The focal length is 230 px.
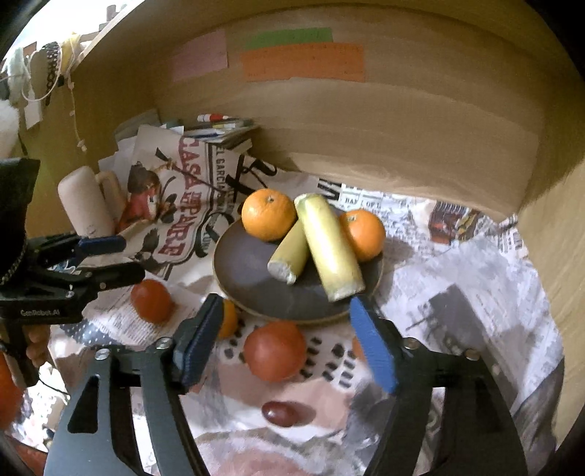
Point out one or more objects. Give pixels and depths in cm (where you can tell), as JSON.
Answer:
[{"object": "small orange", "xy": [227, 318]}, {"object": "dark red date-like fruit", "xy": [280, 414], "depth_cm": 12.6}, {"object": "dark plate", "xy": [256, 271], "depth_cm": 25.1}]

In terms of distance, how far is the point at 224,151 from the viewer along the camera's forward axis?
0.306 metres

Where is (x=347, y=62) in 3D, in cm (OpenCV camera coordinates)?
(8.9, -26.3, 24.4)

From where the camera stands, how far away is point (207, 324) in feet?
0.288

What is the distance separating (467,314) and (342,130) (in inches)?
12.41

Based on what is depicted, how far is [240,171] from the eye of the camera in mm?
332

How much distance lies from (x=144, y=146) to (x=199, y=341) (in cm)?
37.5

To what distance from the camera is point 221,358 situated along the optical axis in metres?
0.177

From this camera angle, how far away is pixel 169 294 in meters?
0.216

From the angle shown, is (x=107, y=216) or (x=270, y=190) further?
(x=107, y=216)

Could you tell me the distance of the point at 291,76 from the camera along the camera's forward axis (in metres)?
0.289

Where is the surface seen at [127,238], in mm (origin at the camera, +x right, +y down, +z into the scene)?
(-262, -6, 306)

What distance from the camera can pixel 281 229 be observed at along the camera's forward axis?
264 millimetres

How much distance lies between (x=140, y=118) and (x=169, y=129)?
191mm

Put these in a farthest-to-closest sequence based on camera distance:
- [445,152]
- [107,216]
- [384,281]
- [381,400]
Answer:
[107,216]
[445,152]
[384,281]
[381,400]

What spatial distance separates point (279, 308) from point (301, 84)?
12.82 inches

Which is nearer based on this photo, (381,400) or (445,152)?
(381,400)

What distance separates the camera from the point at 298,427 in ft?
0.418
